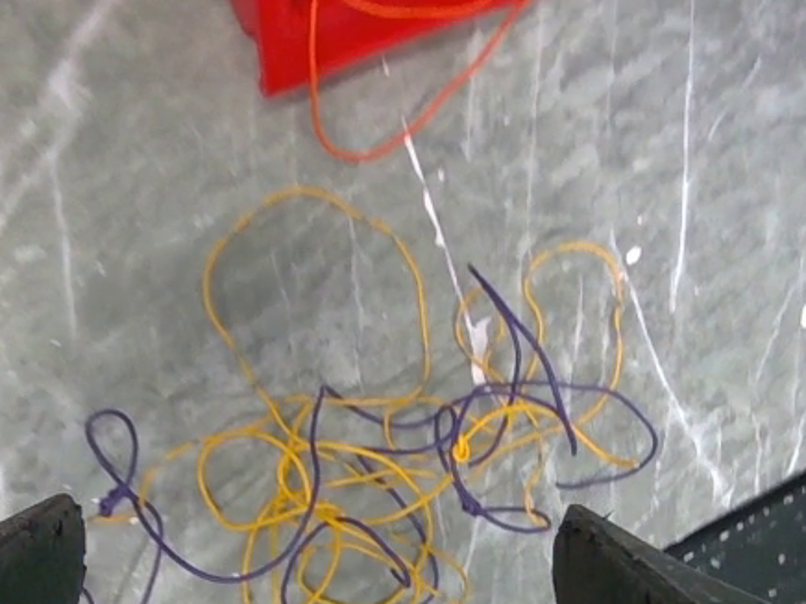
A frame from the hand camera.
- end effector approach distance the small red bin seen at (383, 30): 18.2 centimetres
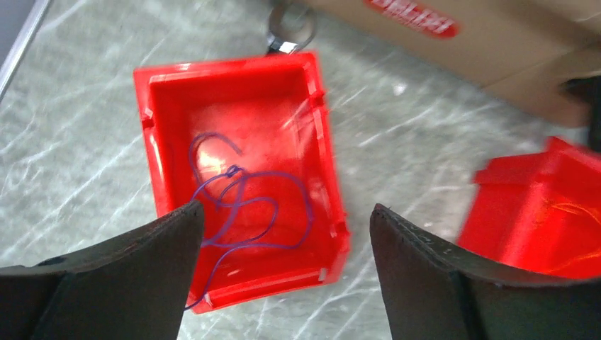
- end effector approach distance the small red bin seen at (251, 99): 13.4 centimetres
